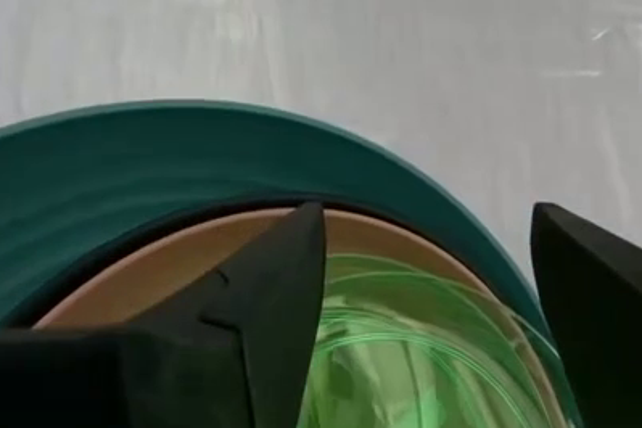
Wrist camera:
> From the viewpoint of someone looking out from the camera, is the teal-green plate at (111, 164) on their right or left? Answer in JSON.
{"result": "left"}
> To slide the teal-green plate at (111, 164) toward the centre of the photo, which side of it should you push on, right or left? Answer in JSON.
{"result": "left"}
